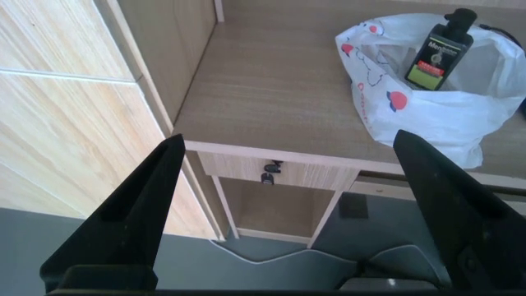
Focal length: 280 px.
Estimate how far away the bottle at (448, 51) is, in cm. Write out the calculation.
Physical size ≈ 6.1 cm
Opposite edges: (427, 36), (460, 60)
Apparent size = √((460 - 427)² + (60 - 36)²) = 41 px
Depth = focal length × physical size / apparent size = 280 × 6.1 / 41 = 41.7 cm
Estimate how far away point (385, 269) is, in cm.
96.4
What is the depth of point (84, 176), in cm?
61.4
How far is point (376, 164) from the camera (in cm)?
40.5
